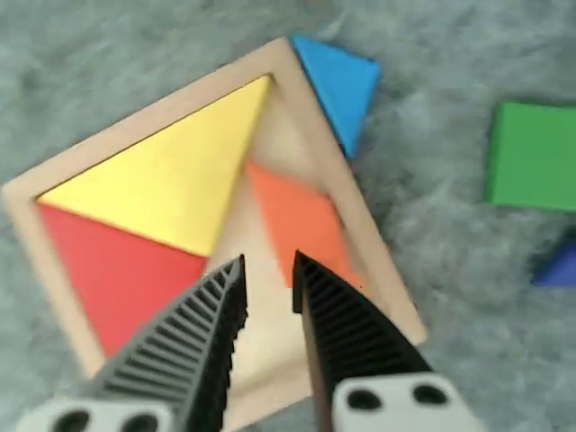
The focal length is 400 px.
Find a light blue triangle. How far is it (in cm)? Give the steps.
Pixel: (345, 78)
Edges: (317, 98), (379, 68)
Size in the image = √((379 - 317)² + (98 - 68)²) = 69 px
Physical size ≈ 2.3 cm
Distance from the camera = focal length × physical size / size in the image = 400 × 2.3 / 69 = 13.3 cm
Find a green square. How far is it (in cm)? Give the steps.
Pixel: (533, 155)
Edges: (531, 206), (538, 105)
Size in the image = √((538 - 531)² + (206 - 105)²) = 101 px
Physical size ≈ 3.3 cm
Distance from the camera = focal length × physical size / size in the image = 400 × 3.3 / 101 = 13.1 cm
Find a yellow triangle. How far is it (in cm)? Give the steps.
Pixel: (163, 191)
Edges: (152, 135), (213, 247)
Size in the image = √((213 - 152)² + (247 - 135)²) = 128 px
Physical size ≈ 4.6 cm
Distance from the camera = focal length × physical size / size in the image = 400 × 4.6 / 128 = 14.4 cm
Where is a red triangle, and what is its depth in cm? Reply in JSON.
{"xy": [124, 274], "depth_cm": 15.1}
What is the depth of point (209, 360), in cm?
8.7
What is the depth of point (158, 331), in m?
0.094
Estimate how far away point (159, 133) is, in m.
0.146
